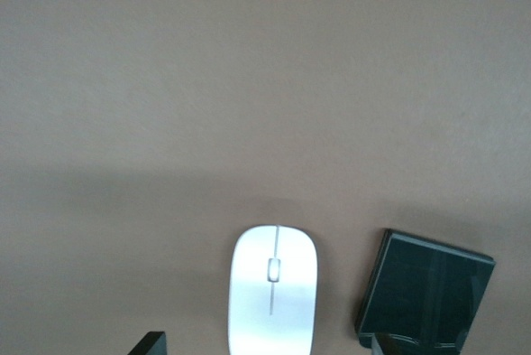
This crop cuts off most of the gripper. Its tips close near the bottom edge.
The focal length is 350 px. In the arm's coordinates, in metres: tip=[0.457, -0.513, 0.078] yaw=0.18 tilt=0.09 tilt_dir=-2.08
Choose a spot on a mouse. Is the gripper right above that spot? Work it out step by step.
Mouse: pixel (273, 268)
Spot straight below the gripper: (280, 301)
Error right in the picture ~ -0.004 m
Error up in the picture ~ 0.022 m
Picture right, in the arm's axes = (cos(yaw), sin(yaw)) = (cos(0.18), sin(0.18)) = (0.984, 0.179)
Picture up, in the arm's axes = (-sin(yaw), cos(yaw)) = (-0.179, 0.984)
Move = error right * picture right + error up * picture up = -0.004 * (0.984, 0.179) + 0.022 * (-0.179, 0.984) = (-0.008, 0.021) m
Target = tip + move = (0.457, -0.513) + (-0.008, 0.021) = (0.449, -0.492) m
Distance to move = sqrt((-0.008)**2 + 0.021**2) = 0.022 m
Lined up (within 0.02 m)? 0.022 >= 0.02, so no
